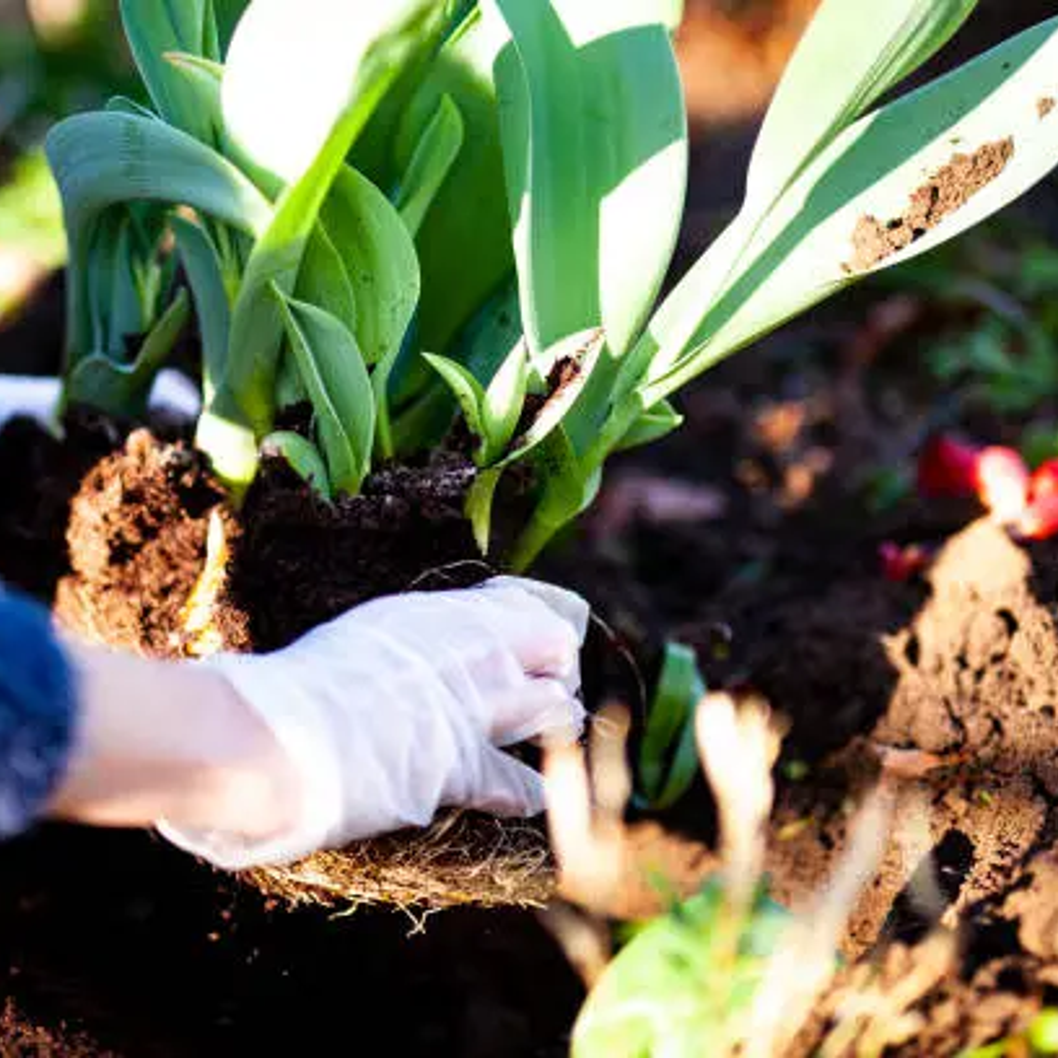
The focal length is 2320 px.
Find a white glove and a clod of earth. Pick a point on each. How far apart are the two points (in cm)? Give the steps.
White glove: pixel (408, 714), depth ≈ 82.5 cm
Clod of earth: pixel (252, 597), depth ≈ 92.1 cm
Difference across the image ≈ 7.4 cm
Depth difference = 92.1 − 82.5 = 9.6 cm
Distance = √(difference across the image² + depth difference²) = √(7.4² + 9.6²) = 12.1 cm
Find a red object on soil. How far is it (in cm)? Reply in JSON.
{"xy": [1012, 486], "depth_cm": 107.2}
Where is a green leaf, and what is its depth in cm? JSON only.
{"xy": [133, 177], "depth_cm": 89.3}
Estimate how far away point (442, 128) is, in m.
0.900
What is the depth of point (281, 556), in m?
0.931
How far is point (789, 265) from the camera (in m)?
0.892
